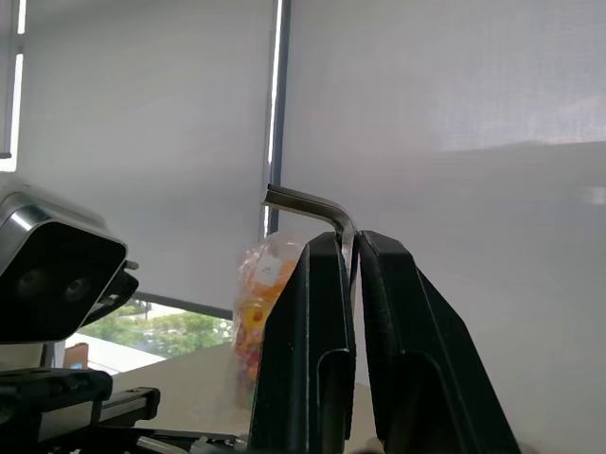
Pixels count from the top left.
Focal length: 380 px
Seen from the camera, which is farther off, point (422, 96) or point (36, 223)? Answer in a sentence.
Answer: Point (422, 96) lies farther out.
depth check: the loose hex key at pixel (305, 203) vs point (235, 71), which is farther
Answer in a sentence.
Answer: Point (235, 71) is further.
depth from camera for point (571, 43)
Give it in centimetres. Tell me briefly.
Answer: Looks like 52.7 cm.
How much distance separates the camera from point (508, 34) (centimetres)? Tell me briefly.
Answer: 56.9 cm from the camera.
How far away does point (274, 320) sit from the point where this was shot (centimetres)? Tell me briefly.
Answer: Approximately 6.6 cm.
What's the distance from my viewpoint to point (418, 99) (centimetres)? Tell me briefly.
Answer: 64.9 cm from the camera.
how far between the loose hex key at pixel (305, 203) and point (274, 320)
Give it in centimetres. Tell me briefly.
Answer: Roughly 4.0 cm.
